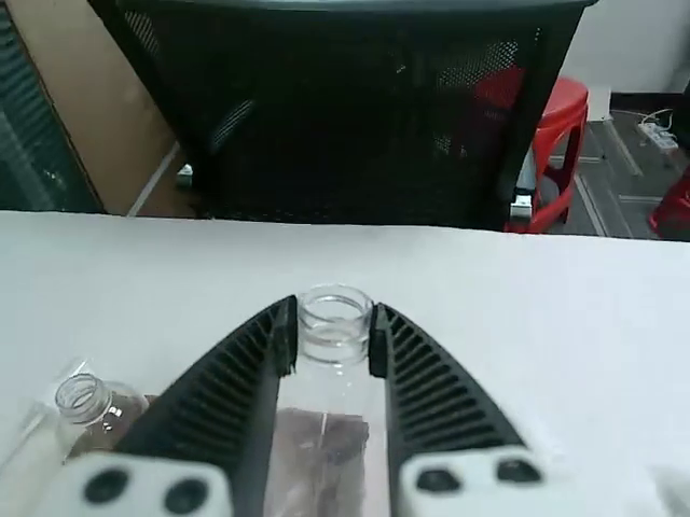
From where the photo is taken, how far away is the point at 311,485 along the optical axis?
0.285m

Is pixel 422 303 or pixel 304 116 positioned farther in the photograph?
pixel 304 116

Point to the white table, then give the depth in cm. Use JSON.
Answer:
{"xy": [539, 292], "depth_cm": 41.4}

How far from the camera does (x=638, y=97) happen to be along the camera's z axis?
6.401 feet

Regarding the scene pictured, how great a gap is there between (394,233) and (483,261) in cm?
9.0

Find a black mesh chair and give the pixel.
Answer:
(345, 107)

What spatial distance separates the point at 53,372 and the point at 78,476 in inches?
14.39

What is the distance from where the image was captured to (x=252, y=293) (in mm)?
439

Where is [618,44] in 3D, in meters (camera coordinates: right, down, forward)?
(1.044, -0.775, 1.830)

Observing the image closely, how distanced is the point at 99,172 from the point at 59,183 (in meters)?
0.083

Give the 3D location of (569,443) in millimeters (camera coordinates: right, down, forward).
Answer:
(148, 122, 314)

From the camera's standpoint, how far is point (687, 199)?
1.387 metres

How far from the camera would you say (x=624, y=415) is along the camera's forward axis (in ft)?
1.068

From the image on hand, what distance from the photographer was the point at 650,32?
1786 mm

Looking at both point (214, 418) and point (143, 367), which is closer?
point (214, 418)

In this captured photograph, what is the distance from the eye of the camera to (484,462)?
78 mm

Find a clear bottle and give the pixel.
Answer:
(325, 425)

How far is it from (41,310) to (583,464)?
0.442 meters

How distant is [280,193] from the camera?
653 mm

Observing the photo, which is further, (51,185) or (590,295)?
(51,185)
